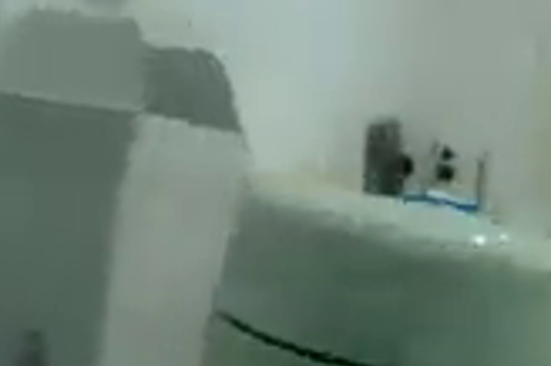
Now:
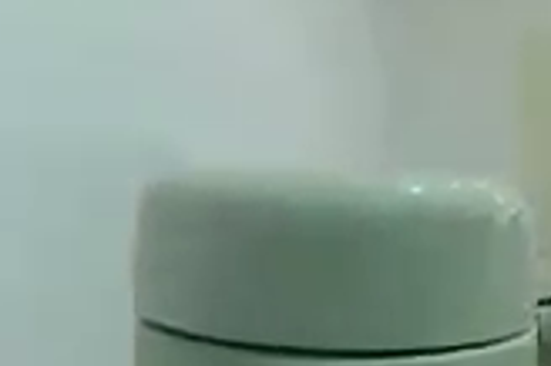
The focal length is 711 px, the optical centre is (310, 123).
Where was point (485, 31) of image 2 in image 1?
out of view
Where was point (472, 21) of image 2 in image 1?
out of view
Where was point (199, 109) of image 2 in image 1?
out of view
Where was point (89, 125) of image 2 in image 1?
out of view
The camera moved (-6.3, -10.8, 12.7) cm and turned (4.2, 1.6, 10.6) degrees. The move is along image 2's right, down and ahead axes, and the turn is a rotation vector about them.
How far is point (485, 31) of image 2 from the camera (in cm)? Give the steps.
Match in image 1: out of view, so can't triangulate
Depth by eye ≈ 242.5 cm
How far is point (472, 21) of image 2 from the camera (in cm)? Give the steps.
Match in image 1: out of view, so can't triangulate
Depth by eye ≈ 244.1 cm
